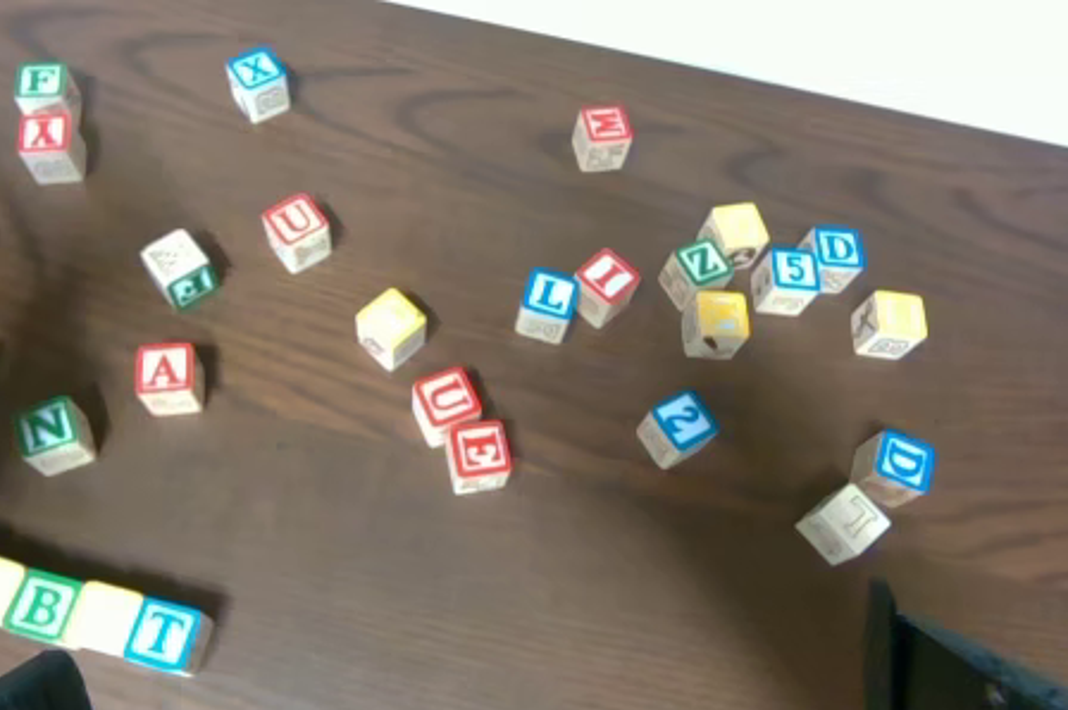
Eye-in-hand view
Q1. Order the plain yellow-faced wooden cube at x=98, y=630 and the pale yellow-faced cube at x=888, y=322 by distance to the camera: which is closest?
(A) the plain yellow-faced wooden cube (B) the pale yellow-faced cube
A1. A

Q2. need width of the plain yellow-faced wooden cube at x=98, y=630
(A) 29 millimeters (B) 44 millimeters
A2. A

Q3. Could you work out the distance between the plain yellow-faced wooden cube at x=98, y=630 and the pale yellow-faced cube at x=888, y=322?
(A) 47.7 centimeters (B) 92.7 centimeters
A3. A

